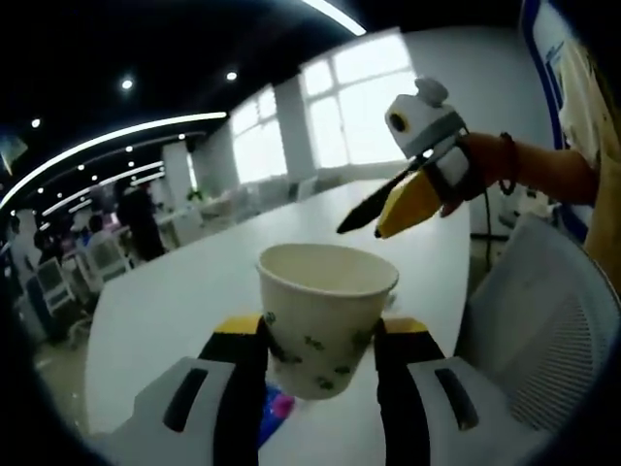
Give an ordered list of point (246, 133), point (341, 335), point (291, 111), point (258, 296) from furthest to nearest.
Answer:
point (246, 133)
point (291, 111)
point (258, 296)
point (341, 335)

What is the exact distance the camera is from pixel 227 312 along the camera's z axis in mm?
391

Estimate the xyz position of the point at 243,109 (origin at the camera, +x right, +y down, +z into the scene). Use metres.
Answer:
(-1.639, -2.558, 3.718)

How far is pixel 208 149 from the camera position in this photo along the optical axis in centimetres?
521.4

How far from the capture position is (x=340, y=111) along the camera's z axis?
2.510 meters

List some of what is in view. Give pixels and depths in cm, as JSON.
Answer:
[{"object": "white table", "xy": [183, 301], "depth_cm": 44.0}, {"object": "paper cup", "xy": [324, 316], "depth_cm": 7.3}]

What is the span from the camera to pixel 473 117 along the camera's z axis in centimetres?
150.1

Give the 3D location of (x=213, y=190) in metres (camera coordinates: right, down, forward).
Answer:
(-3.071, -1.077, 5.425)

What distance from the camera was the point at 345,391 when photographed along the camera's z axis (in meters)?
0.195

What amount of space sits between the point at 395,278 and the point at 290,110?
353.6 cm

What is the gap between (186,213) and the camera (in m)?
2.708

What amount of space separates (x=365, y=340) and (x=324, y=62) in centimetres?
331.4

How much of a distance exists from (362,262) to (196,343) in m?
0.370

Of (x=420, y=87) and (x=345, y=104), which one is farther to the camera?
(x=345, y=104)

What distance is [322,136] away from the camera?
2847 millimetres

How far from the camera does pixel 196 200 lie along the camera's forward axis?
9.839 feet

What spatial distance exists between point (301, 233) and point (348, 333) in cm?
75.0

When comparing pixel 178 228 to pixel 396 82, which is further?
pixel 178 228
